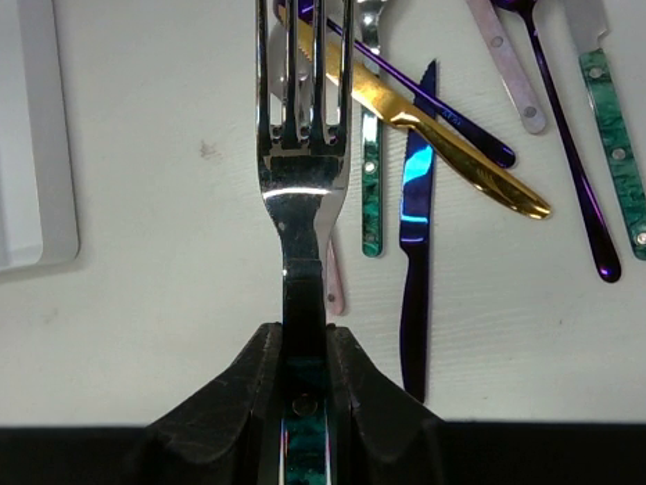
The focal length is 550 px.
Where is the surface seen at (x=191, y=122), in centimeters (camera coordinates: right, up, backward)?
(-10.1, 9.2, -42.1)

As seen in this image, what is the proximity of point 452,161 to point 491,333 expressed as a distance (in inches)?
4.13

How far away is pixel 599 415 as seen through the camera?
301mm

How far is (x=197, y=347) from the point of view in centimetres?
42.1

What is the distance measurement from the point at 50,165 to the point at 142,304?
5.71 inches

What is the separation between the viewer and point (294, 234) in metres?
0.132

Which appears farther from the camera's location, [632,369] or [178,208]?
[178,208]

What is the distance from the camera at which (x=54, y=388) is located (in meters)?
0.493

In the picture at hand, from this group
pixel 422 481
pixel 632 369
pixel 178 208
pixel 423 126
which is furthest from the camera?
pixel 178 208

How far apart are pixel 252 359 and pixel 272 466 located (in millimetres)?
22

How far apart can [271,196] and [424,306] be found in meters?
0.227

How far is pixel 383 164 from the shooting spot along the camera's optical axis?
354mm

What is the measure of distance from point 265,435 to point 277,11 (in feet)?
1.153

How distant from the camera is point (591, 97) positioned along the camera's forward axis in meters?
0.297

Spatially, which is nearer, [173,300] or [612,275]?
[612,275]

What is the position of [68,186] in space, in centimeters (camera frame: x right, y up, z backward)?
(-22.4, 5.0, -47.4)

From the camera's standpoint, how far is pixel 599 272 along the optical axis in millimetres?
299

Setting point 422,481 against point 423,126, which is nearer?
point 422,481

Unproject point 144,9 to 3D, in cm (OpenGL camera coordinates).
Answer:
(-14.4, 18.9, -44.1)

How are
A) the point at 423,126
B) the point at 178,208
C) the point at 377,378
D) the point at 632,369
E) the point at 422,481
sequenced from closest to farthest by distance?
the point at 422,481, the point at 377,378, the point at 632,369, the point at 423,126, the point at 178,208

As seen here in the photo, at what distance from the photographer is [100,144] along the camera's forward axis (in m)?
0.464

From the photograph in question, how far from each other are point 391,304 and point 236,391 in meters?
0.267

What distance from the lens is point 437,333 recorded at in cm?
34.0
